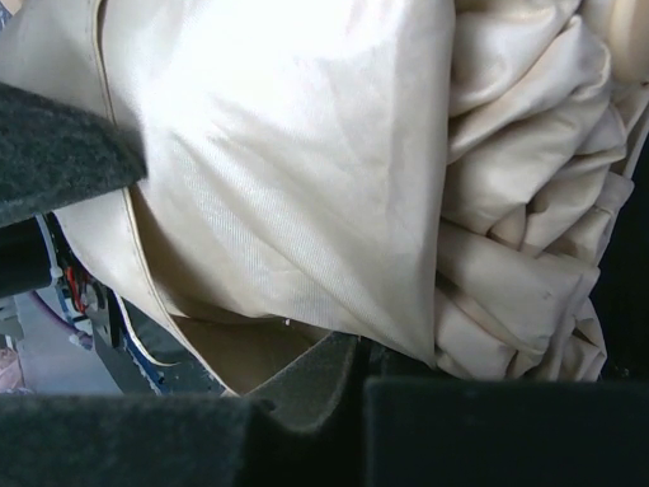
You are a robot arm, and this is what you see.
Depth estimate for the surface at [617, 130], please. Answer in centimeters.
About 7.9 centimeters
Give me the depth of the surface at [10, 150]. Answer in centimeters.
About 7.9 centimeters
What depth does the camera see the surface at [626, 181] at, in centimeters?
About 8.8 centimeters
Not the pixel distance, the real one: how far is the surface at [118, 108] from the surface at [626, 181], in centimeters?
About 8.6 centimeters
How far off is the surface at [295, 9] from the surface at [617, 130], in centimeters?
About 5.1 centimeters
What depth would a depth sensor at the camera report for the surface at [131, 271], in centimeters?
About 11.1 centimeters
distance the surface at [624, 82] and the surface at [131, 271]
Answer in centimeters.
About 9.3 centimeters
